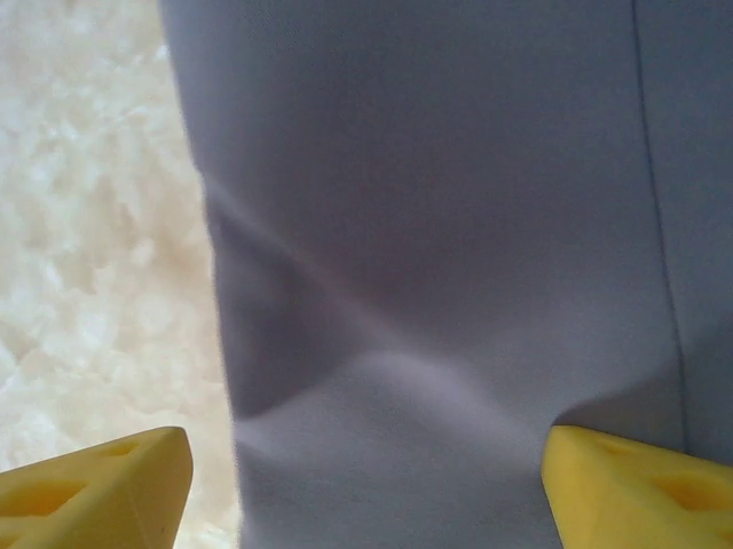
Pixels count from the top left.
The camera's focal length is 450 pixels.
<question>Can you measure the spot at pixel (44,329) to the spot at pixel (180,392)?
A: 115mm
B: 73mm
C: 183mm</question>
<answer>A: 115mm</answer>
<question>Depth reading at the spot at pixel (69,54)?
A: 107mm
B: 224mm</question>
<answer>B: 224mm</answer>
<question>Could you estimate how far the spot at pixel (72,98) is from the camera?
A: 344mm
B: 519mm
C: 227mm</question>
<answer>C: 227mm</answer>
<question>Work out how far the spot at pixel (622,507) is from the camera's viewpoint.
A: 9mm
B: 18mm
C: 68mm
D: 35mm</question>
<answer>C: 68mm</answer>
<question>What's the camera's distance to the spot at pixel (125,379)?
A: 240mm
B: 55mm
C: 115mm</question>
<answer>A: 240mm</answer>
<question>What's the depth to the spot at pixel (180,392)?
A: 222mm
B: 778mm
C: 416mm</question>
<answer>A: 222mm</answer>
